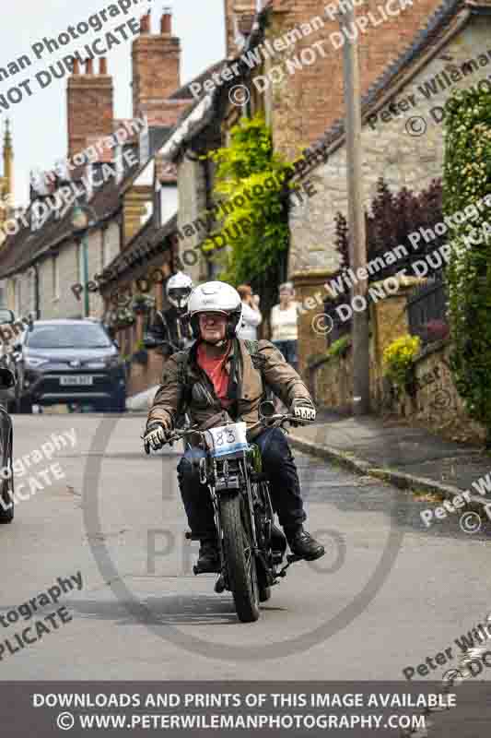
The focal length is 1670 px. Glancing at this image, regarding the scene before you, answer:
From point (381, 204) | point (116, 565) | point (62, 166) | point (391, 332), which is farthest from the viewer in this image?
point (62, 166)

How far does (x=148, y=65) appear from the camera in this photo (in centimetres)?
6344

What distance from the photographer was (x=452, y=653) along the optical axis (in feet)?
23.9

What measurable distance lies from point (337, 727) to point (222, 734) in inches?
16.6

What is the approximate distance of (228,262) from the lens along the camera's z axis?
1380 inches

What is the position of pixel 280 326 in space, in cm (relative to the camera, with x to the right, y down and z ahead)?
(51, -62, 2411)

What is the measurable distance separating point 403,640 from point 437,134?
25363 millimetres

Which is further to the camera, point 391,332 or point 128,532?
point 391,332

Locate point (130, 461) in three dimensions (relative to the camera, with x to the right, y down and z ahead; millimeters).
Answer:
(-1225, 985, 17750)

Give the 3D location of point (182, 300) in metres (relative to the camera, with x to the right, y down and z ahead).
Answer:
(-0.59, -0.65, 15.79)

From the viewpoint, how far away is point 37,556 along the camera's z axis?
425 inches

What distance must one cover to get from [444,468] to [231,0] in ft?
103

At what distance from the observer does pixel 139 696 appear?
6422 millimetres

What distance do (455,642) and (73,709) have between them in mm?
2068

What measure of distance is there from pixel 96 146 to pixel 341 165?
40.2 meters

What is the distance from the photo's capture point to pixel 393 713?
6.14 m

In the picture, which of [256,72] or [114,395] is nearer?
[114,395]

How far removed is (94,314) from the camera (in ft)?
238

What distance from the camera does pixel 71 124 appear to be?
73.8 m

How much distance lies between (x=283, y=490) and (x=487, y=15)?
916 inches

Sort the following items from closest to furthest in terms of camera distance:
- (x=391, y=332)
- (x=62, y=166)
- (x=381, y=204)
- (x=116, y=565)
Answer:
(x=116, y=565) → (x=391, y=332) → (x=381, y=204) → (x=62, y=166)

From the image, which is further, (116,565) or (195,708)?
(116,565)

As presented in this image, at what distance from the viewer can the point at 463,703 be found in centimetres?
631
